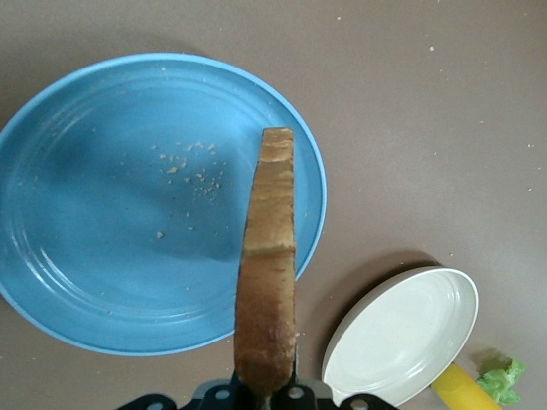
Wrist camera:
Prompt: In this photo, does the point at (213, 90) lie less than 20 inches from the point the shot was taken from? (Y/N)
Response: Y

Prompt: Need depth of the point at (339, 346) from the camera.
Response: about 15.2 inches

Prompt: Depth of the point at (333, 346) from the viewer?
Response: about 14.2 inches

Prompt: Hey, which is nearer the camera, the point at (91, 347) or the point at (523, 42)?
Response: the point at (91, 347)

